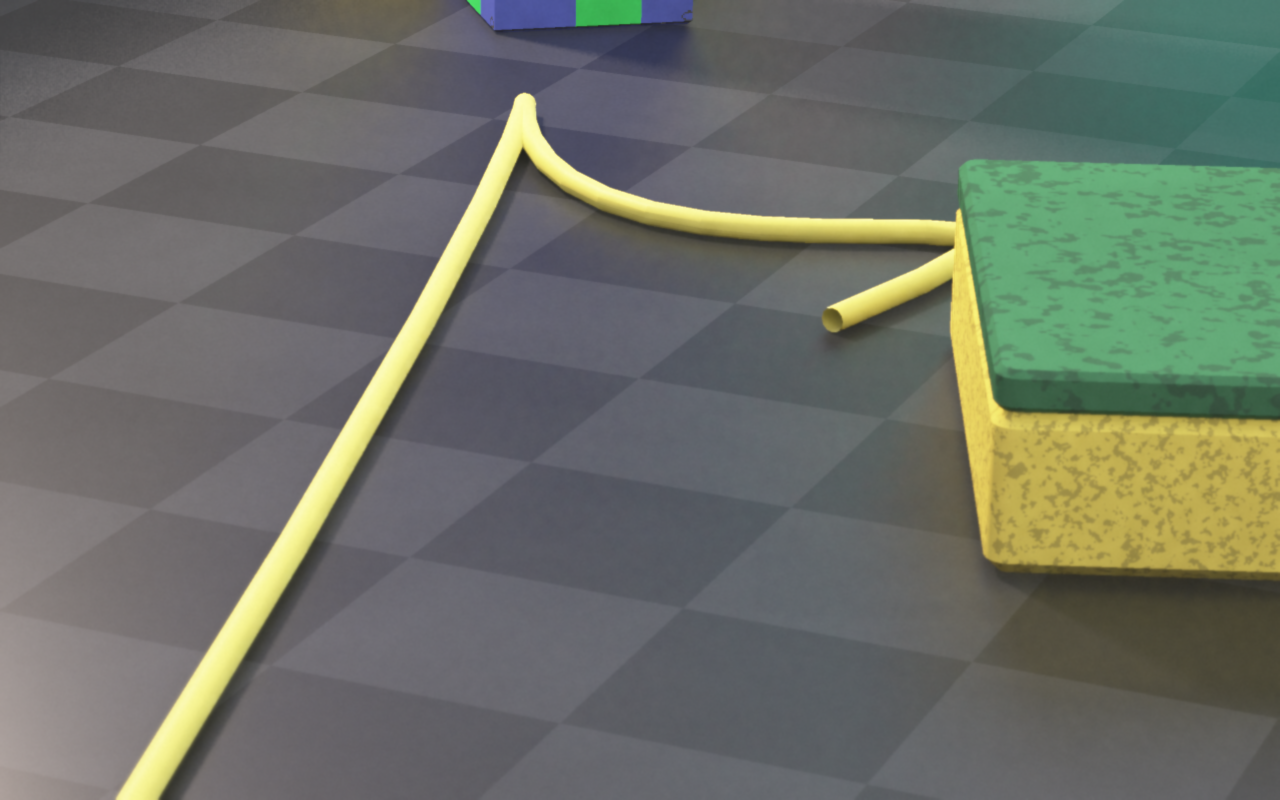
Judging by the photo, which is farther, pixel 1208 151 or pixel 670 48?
pixel 670 48

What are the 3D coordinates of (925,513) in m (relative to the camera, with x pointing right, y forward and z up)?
(0.040, 0.549, -0.016)

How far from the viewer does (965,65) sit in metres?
0.774

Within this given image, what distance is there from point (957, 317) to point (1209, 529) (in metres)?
0.086

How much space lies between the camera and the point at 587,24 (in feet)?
2.600

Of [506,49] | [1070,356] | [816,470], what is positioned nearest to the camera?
[1070,356]

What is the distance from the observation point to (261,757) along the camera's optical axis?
0.470 meters

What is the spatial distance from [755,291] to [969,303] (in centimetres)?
7.1

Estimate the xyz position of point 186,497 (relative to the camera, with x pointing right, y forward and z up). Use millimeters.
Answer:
(-63, 549, -14)

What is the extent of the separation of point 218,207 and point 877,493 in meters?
0.166

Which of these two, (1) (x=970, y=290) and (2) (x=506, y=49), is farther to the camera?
(2) (x=506, y=49)

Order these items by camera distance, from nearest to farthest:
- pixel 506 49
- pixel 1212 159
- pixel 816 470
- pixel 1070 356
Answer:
pixel 1070 356 < pixel 816 470 < pixel 1212 159 < pixel 506 49

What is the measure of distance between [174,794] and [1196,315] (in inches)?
6.46

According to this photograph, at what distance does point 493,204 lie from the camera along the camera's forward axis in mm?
672

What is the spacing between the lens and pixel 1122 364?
1.712ft

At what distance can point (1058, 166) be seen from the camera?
0.607 meters

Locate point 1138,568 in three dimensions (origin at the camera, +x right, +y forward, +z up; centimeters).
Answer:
(6.6, 52.7, -2.2)

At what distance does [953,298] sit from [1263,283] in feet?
0.225

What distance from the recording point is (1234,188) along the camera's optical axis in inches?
23.57

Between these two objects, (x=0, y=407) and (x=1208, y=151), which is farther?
(x=1208, y=151)

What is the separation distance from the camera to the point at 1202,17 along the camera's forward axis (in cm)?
81.4

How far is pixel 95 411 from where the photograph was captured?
0.580m

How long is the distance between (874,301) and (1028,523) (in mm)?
107
